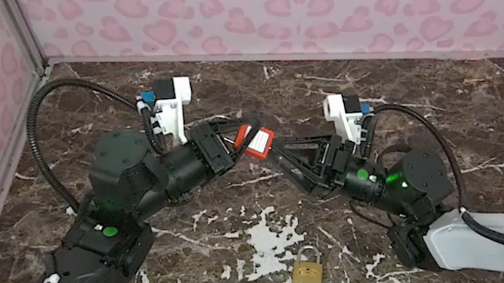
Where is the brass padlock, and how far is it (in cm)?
(311, 275), 89.6 cm
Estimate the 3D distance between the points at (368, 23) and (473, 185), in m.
0.411
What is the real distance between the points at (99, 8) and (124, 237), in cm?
69.2
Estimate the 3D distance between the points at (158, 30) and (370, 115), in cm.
60.8
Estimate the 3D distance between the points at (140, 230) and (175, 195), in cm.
6.0
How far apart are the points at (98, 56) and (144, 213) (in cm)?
71.8
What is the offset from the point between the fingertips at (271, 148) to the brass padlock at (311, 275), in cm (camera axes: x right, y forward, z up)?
6.7, 14.9, -22.0
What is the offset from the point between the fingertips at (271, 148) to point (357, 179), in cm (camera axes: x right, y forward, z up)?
11.4, -2.5, -3.9
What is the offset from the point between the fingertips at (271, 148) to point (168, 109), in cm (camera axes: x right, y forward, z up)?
-13.0, -4.9, 5.3
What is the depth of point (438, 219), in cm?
69.7
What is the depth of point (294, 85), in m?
1.181
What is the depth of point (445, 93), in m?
1.164
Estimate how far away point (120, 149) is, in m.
0.586
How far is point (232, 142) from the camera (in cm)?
71.1
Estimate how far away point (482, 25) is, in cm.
120.9
